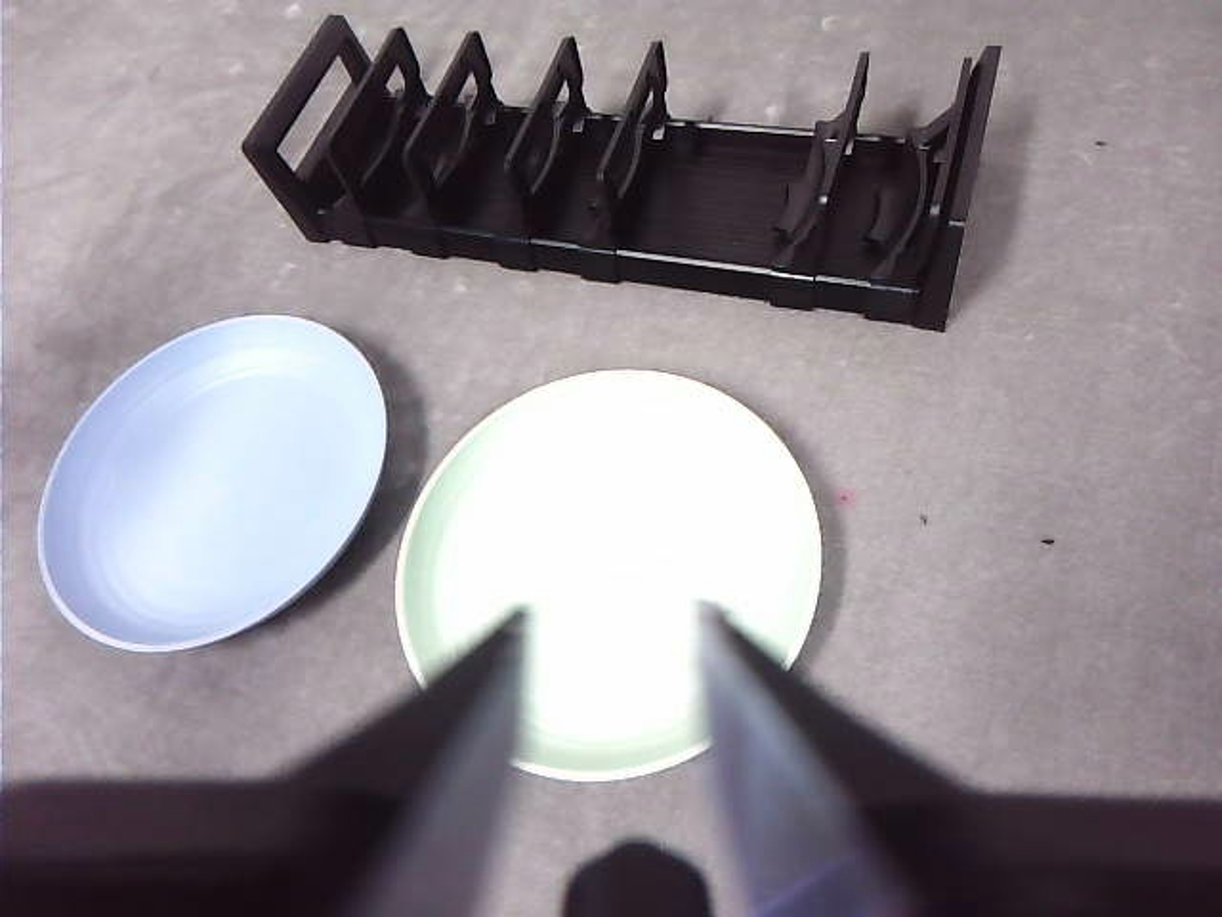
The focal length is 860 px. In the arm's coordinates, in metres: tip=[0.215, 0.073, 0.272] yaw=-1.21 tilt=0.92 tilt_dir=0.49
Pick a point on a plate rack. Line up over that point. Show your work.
Plate rack: pixel (631, 172)
Where the gripper would land: (727, 843)
Error right in the picture: about -0.034 m
Error up in the picture: about 0.354 m
Picture right, in the arm's axes = (cos(yaw), sin(yaw)) = (cos(-1.21), sin(-1.21)) = (0.353, -0.936)
Picture up, in the arm's axes = (-sin(yaw), cos(yaw)) = (0.936, 0.353)
Move = error right * picture right + error up * picture up = -0.034 * (0.353, -0.936) + 0.354 * (0.936, 0.353) = (0.319, 0.157) m
Target = tip + move = (0.215, 0.073) + (0.319, 0.157) = (0.534, 0.230) m
Distance to move = sqrt(0.319^2 + 0.157^2) = 0.356 m
Already lined up (within 0.02 m)? 0.356 >= 0.02, so no
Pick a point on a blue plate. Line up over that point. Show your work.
Blue plate: pixel (216, 480)
Where the gripper would land: (727, 843)
Error right in the picture: about -0.276 m
Error up in the picture: about 0.190 m
Picture right, in the arm's axes = (cos(yaw), sin(yaw)) = (cos(-1.21), sin(-1.21)) = (0.353, -0.936)
Picture up, in the arm's axes = (-sin(yaw), cos(yaw)) = (0.936, 0.353)
Move = error right * picture right + error up * picture up = -0.276 * (0.353, -0.936) + 0.190 * (0.936, 0.353) = (0.080, 0.325) m
Target = tip + move = (0.215, 0.073) + (0.080, 0.325) = (0.295, 0.398) m
Distance to move = sqrt(0.080^2 + 0.325^2) = 0.335 m
Already lined up (within 0.02 m)? 0.335 >= 0.02, so no
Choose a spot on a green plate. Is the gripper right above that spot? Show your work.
Green plate: pixel (611, 554)
Where the gripper would land: (727, 843)
Error right in the picture: about -0.049 m
Error up in the picture: about 0.130 m
Picture right, in the arm's axes = (cos(yaw), sin(yaw)) = (cos(-1.21), sin(-1.21)) = (0.353, -0.936)
Picture up, in the arm's axes = (-sin(yaw), cos(yaw)) = (0.936, 0.353)
Move = error right * picture right + error up * picture up = -0.049 * (0.353, -0.936) + 0.130 * (0.936, 0.353) = (0.104, 0.092) m
Target = tip + move = (0.215, 0.073) + (0.104, 0.092) = (0.319, 0.165) m
Distance to move = sqrt(0.104^2 + 0.092^2) = 0.139 m
Lined up (within 0.02 m)? 0.139 >= 0.02, so no
